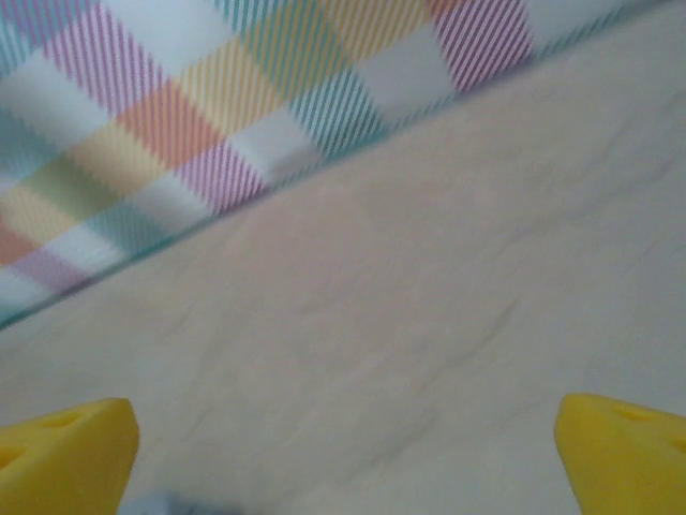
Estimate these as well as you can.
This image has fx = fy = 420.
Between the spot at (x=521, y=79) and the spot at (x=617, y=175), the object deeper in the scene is the spot at (x=521, y=79).
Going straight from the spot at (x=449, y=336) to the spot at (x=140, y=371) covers 350mm.
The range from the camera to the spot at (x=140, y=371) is 471mm.
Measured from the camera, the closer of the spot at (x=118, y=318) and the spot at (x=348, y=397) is the spot at (x=348, y=397).
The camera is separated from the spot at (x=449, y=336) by 316mm.
